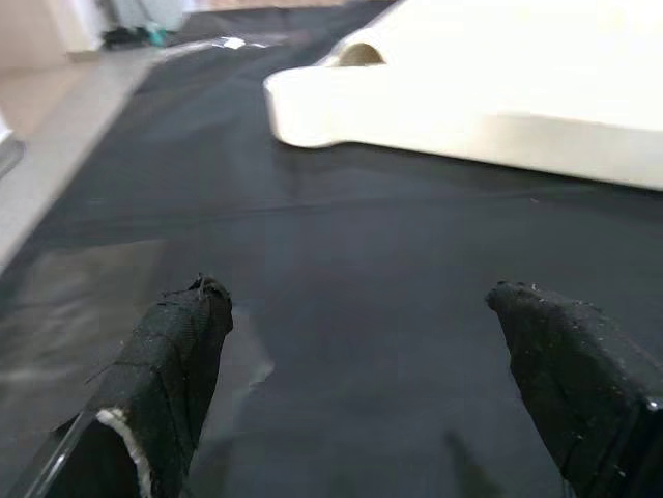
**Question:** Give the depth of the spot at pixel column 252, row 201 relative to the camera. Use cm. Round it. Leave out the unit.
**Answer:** 25

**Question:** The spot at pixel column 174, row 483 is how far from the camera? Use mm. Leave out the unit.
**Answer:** 72

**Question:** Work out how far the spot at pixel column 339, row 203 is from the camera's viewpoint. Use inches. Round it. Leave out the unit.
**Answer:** 10

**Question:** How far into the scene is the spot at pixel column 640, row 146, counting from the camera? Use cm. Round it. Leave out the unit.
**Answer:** 23

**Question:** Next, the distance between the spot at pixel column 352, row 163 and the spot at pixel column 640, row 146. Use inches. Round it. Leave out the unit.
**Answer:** 6

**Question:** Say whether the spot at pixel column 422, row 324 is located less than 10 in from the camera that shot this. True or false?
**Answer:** true

